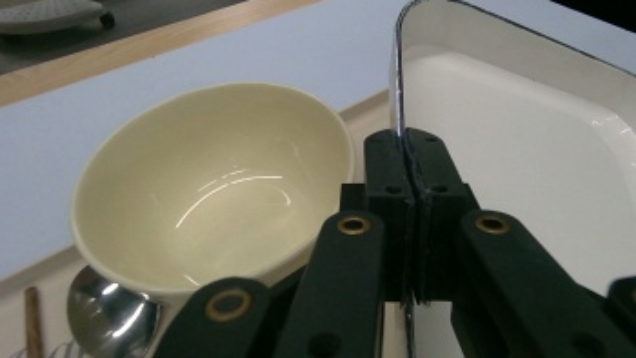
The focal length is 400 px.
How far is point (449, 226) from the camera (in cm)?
7.7
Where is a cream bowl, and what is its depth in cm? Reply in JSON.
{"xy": [220, 186], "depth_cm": 24.5}
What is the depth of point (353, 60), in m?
0.36
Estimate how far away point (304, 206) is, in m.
0.24
